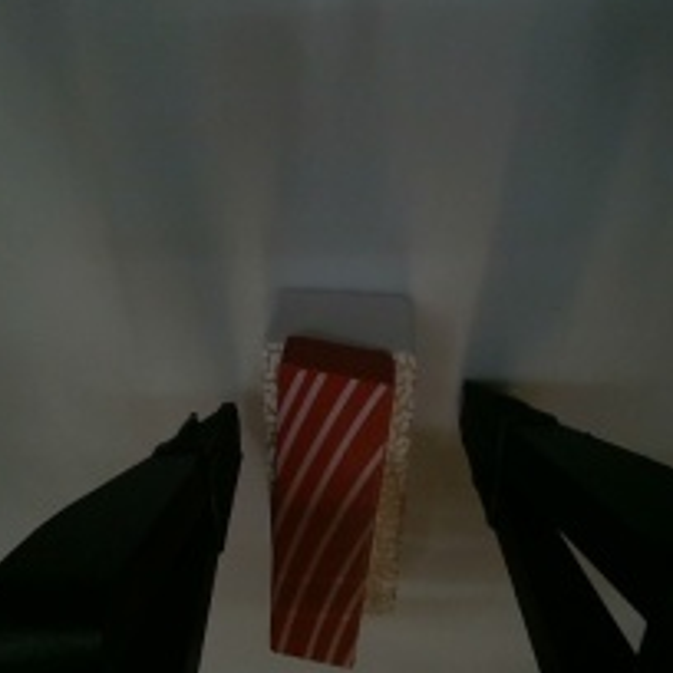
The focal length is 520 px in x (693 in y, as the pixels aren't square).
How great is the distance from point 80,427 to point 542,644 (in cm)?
14.0

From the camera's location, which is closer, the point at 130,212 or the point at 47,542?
the point at 47,542

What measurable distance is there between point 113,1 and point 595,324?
13.6cm

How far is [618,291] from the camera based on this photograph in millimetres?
138

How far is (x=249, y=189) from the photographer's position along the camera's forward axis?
5.25 inches

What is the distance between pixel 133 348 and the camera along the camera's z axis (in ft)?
0.497

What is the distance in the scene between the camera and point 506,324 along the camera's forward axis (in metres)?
0.144

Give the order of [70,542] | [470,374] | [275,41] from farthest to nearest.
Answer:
[470,374], [275,41], [70,542]

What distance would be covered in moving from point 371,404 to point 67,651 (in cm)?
6.8

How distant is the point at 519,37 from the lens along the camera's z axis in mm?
118

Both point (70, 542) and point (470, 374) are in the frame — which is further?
point (470, 374)

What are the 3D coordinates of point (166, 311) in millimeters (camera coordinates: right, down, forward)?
(-48, -5, 146)

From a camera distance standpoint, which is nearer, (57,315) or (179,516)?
(179,516)

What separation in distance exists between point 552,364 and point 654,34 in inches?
2.54

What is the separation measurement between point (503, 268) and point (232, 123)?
7.5 cm

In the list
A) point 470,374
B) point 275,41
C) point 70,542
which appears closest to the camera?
point 70,542

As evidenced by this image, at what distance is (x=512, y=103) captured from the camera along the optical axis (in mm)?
123

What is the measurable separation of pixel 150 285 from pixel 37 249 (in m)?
0.032

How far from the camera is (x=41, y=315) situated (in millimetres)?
149

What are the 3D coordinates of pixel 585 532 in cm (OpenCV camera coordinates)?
(4.2, 2.5, 8.8)

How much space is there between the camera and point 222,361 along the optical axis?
151 mm

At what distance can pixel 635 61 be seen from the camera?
0.118m

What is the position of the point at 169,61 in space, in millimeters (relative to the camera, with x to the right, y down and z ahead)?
(-40, -49, 123)
